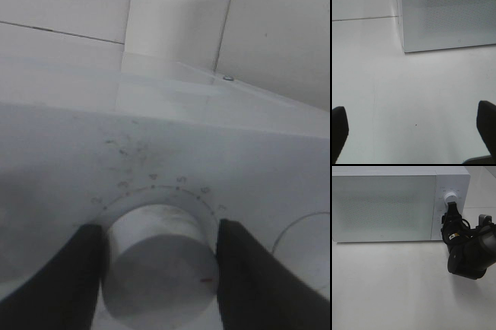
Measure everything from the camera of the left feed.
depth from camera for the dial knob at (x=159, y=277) The dial knob at (x=159, y=277) sits about 11.3 centimeters away.
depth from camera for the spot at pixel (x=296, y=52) The spot at pixel (x=296, y=52) sits about 25.0 centimeters away.
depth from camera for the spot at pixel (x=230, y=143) The spot at pixel (x=230, y=143) sits about 12.4 centimeters away.
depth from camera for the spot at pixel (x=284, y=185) The spot at pixel (x=284, y=185) sits about 13.4 centimeters away.
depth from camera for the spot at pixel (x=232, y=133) The spot at pixel (x=232, y=133) sits about 12.4 centimeters away.
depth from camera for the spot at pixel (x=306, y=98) The spot at pixel (x=306, y=98) sits about 23.4 centimeters away.
